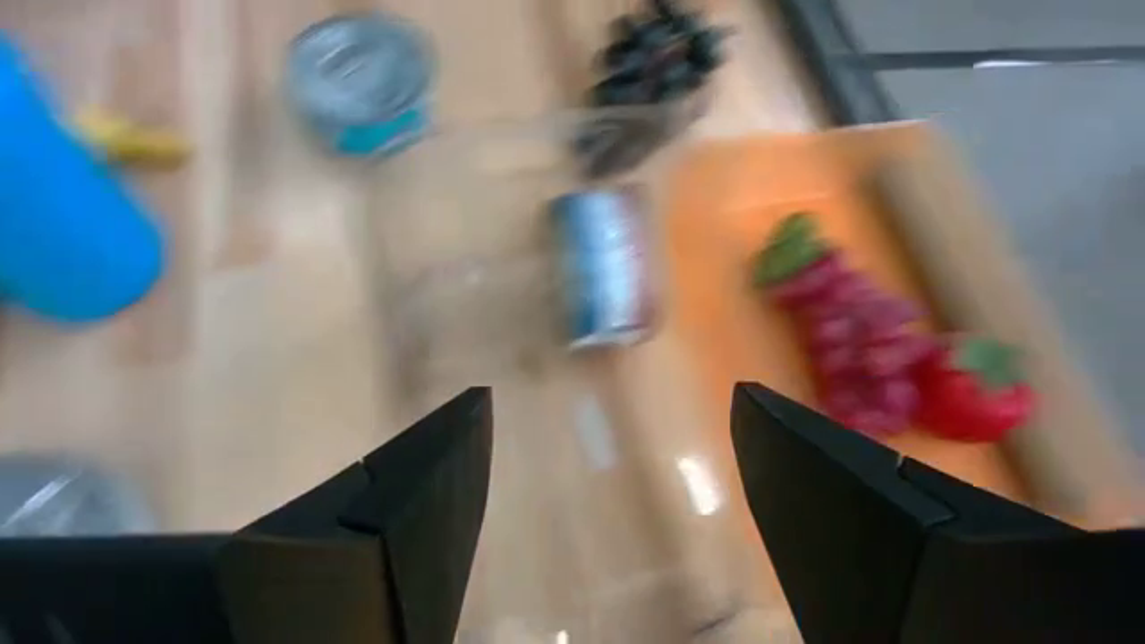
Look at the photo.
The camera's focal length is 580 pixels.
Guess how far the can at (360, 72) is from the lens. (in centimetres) Approximately 34.9 centimetres.
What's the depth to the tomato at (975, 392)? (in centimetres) Approximately 31.2 centimetres.
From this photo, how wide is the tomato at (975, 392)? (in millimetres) Approximately 59 millimetres.
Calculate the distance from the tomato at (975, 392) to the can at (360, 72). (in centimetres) Approximately 39.6 centimetres.
